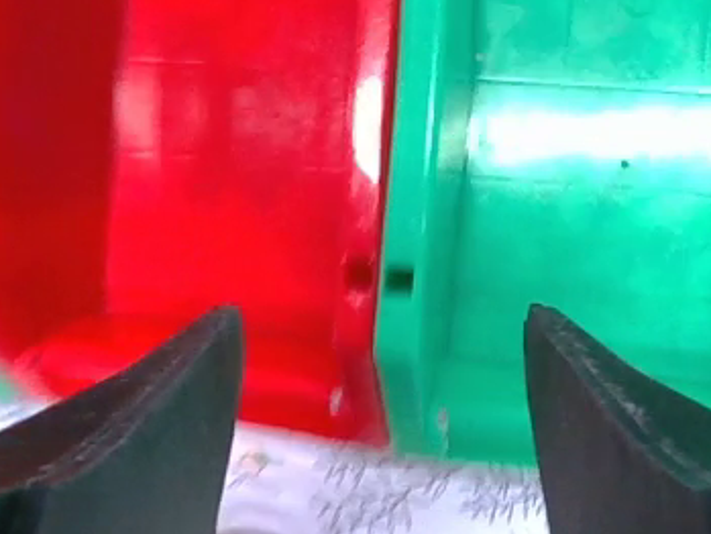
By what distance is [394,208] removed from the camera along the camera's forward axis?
183 mm

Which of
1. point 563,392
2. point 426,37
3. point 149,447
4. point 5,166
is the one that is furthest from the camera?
point 5,166

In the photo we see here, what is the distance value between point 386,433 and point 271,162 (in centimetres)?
10.0

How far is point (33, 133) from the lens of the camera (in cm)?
24.4

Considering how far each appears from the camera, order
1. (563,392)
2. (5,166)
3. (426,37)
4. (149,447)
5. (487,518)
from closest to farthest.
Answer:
(149,447) → (563,392) → (426,37) → (5,166) → (487,518)

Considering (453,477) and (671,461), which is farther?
(453,477)

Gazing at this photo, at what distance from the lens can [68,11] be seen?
250mm

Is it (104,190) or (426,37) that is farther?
(104,190)

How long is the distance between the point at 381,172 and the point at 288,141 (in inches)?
3.55

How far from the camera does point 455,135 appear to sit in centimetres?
21.5

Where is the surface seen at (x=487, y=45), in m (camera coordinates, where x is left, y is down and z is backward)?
(-0.042, -0.070, -0.249)

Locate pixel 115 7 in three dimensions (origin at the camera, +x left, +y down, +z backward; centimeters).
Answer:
(8.1, -8.8, -27.0)

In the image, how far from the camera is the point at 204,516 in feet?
0.40

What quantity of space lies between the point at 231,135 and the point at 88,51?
0.05 m

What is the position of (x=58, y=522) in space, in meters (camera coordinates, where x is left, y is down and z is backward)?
(0.025, 0.022, -0.071)

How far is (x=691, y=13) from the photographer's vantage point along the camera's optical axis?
9.24 inches

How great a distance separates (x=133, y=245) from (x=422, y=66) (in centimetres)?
14.2

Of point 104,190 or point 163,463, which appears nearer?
point 163,463

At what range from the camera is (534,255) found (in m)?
0.25

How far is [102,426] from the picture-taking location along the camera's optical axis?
0.297 feet

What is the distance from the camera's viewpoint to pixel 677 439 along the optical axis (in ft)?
0.28

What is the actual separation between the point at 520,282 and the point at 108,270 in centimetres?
14.1

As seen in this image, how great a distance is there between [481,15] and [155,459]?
193mm
